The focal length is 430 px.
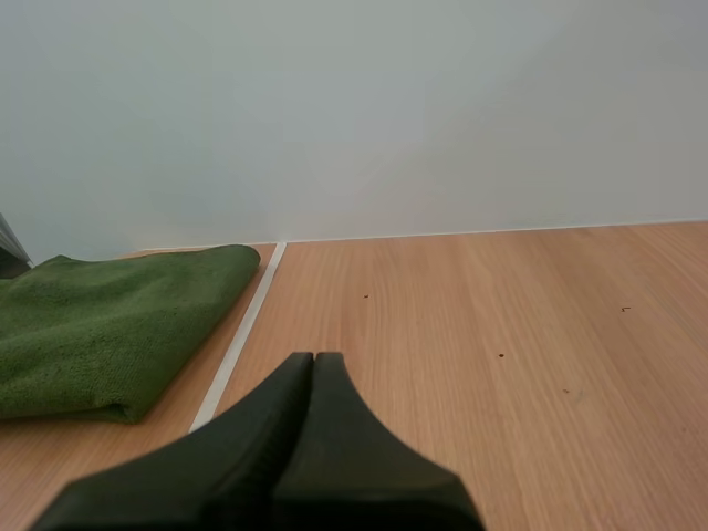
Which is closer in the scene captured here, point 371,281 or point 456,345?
point 456,345

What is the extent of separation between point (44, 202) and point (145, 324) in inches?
11.76

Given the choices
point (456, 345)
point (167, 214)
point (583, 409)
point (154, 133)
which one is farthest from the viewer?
point (167, 214)

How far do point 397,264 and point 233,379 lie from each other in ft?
0.65

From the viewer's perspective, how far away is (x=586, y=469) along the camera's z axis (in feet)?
0.76

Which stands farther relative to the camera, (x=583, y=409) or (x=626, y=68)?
(x=626, y=68)

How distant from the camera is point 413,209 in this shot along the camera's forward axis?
0.47 metres

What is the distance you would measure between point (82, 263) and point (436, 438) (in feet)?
1.28

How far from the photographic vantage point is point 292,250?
0.48 meters

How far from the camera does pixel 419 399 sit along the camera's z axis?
28.5 centimetres

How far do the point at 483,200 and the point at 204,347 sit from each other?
0.32m

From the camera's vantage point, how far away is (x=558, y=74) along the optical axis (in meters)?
0.39

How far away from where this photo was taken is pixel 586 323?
0.33 m

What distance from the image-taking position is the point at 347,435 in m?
0.07

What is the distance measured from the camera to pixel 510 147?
43.0 cm

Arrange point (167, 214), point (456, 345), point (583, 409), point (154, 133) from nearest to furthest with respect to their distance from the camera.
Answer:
point (583, 409), point (456, 345), point (154, 133), point (167, 214)

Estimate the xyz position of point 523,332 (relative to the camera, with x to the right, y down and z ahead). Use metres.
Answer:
(0.126, 0.054, 0.332)

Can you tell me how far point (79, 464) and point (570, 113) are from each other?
48.5cm

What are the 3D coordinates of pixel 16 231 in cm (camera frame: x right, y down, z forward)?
(-42.5, -3.9, 52.4)

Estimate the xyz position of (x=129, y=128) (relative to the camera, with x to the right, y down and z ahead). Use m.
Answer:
(-0.241, -0.140, 0.444)

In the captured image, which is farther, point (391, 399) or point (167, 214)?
point (167, 214)

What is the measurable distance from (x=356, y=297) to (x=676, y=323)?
0.837 feet

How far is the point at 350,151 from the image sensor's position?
442 mm
